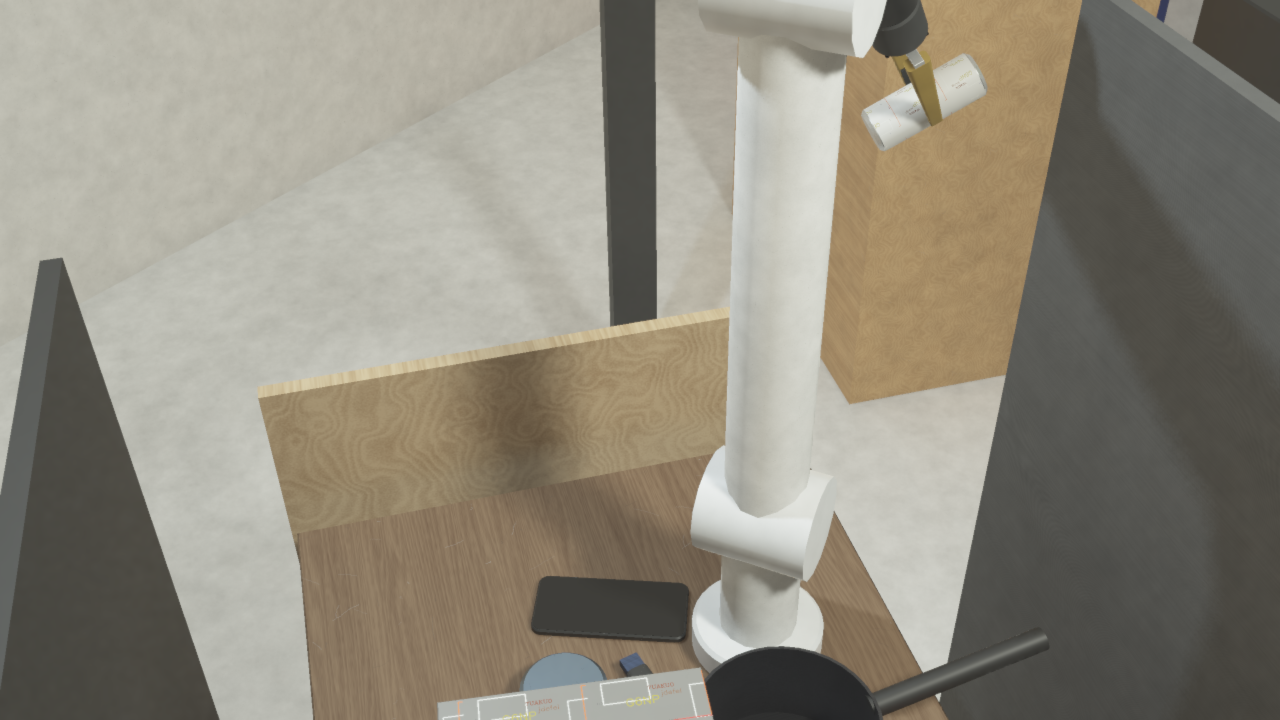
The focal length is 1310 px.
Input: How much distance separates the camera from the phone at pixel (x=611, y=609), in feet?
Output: 4.5
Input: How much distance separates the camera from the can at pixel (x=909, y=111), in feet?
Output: 4.8
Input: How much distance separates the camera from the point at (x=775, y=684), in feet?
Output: 4.1
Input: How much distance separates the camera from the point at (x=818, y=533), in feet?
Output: 4.0
